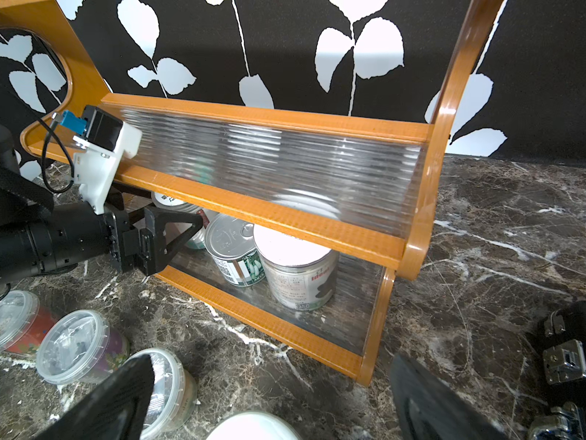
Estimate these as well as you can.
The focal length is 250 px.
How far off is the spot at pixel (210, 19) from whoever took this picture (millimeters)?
437

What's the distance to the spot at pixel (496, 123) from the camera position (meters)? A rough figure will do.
0.42

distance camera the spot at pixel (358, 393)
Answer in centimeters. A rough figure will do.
25

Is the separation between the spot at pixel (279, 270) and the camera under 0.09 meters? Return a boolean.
false

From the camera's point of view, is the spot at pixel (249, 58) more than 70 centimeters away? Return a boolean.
false

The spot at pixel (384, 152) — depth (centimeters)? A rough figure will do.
23

